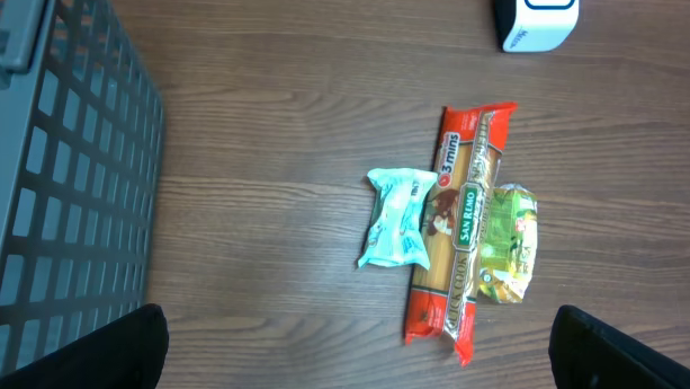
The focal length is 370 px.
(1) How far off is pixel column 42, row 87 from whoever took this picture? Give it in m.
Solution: ~0.210 meters
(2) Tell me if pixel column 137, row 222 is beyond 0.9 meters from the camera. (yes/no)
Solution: no
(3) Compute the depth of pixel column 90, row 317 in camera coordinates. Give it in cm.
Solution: ~29.3 centimeters
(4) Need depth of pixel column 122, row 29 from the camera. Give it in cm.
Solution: ~32.6 centimeters
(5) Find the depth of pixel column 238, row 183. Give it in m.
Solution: ~0.457 meters
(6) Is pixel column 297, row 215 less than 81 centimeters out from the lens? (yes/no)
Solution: yes
